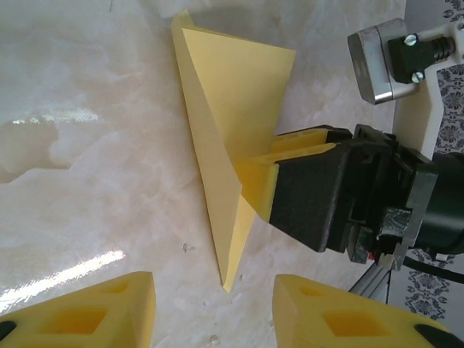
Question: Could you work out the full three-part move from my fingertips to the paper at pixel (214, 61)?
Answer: Left: 0.0 inches; up: 1.6 inches; forward: 5.3 inches.

